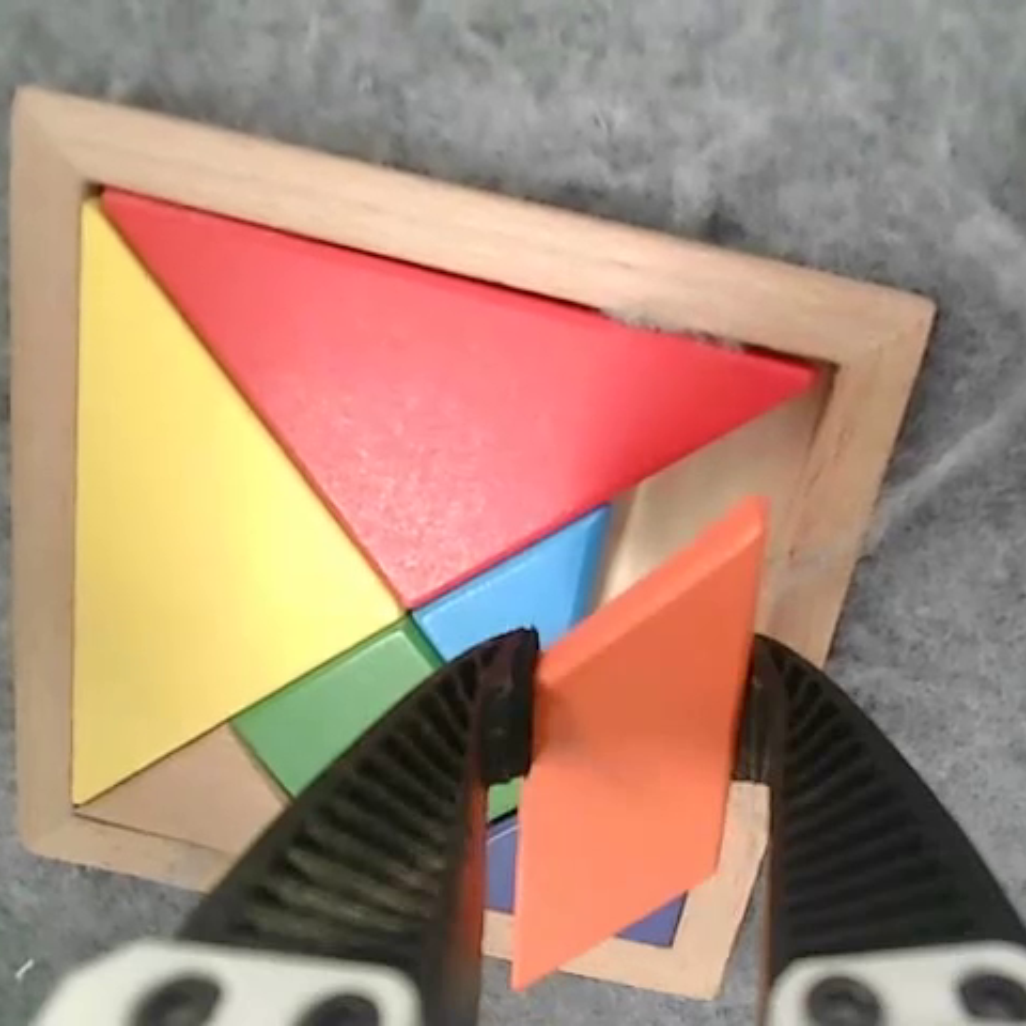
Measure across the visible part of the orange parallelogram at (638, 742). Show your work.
Physical span ≈ 2.6 cm
Edge pixels: (536, 729), (733, 756)
Span in pixels = √((733 − 536)² + (756 − 729)²) = 199 px
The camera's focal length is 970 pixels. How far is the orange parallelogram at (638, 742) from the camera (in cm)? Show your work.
Distance = focal length × physical span / span in pixels = 970 × 2.6 / 199 = 12.7 cm
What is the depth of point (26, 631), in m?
0.157
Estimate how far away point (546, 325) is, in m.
0.134
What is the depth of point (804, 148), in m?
0.133
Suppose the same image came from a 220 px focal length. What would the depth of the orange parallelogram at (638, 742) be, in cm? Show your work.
Distance = focal length × physical span / span in pixels = 220 × 2.6 / 199 = 2.9 cm
